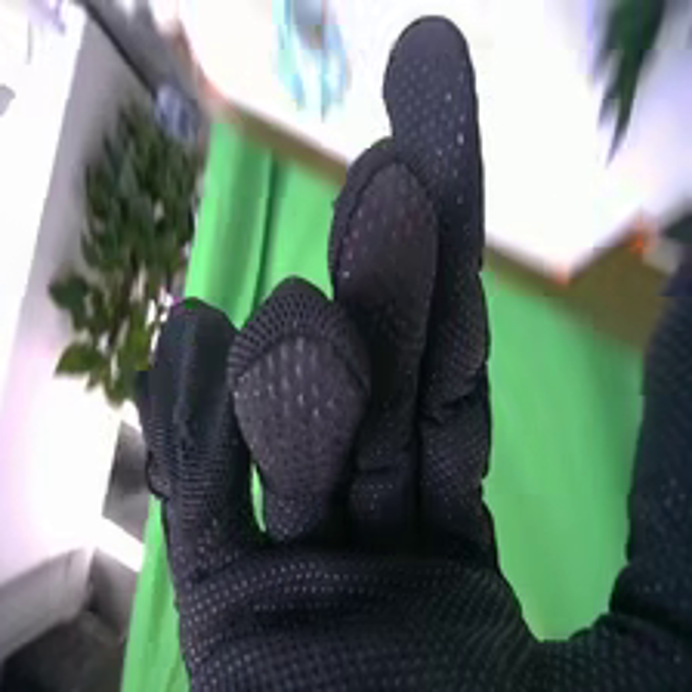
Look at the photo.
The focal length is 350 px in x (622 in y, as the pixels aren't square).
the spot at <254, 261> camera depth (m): 1.23
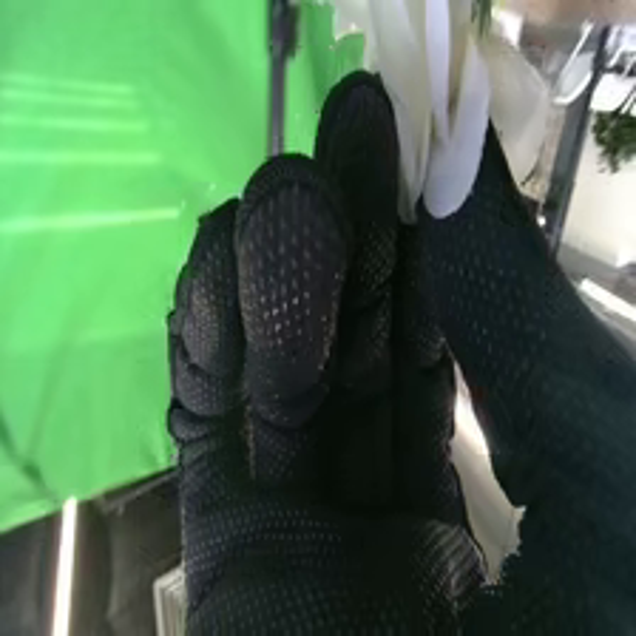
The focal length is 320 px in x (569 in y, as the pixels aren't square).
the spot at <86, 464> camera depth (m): 1.02
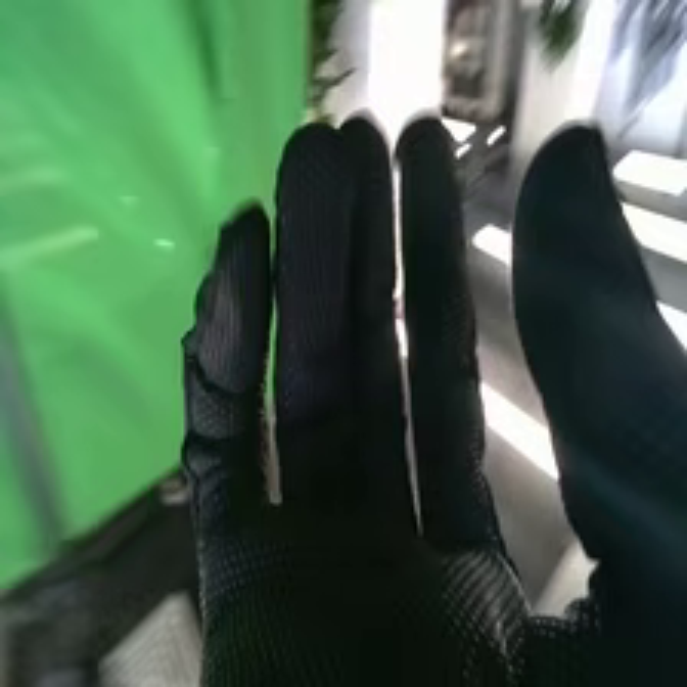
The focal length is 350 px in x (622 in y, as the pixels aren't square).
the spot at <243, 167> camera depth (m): 1.35
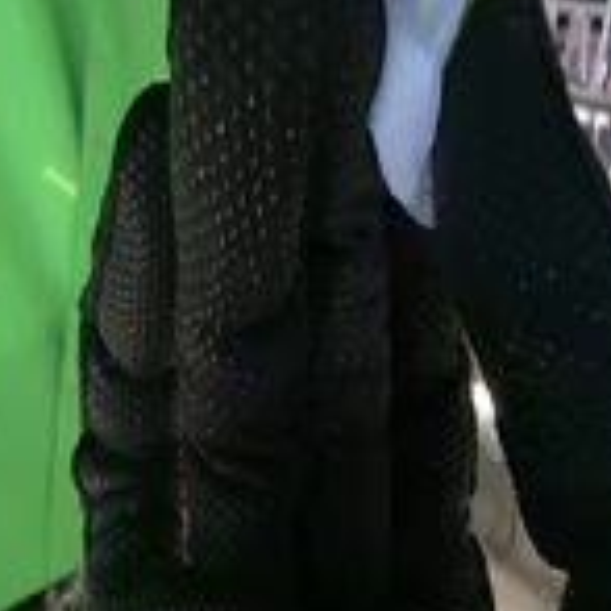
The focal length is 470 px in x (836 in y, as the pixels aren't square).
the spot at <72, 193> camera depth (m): 1.23
